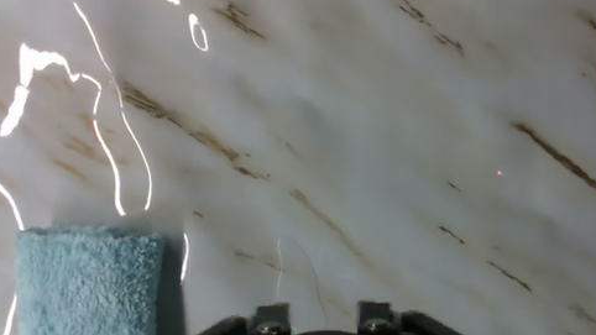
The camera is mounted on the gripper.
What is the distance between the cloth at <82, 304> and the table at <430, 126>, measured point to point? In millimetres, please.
Roughly 275 millimetres.

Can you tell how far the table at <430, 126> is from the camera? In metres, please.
Roughly 0.414 metres.

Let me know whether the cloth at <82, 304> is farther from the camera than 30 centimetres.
Yes.

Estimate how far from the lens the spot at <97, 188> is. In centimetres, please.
Roughly 43.2 centimetres.

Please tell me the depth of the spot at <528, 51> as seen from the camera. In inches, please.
Roughly 16.1 inches.

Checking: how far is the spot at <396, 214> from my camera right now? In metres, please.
Roughly 0.415 metres.

